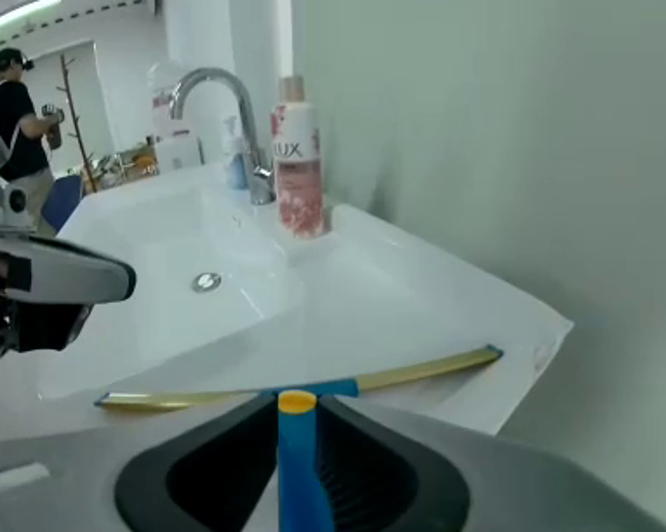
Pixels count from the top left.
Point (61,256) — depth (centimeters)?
11 cm
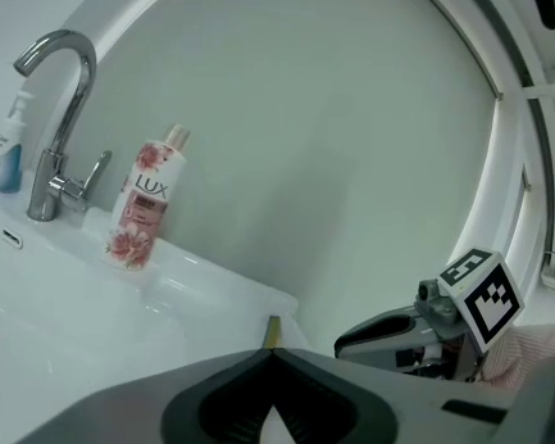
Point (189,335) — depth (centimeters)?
21 cm
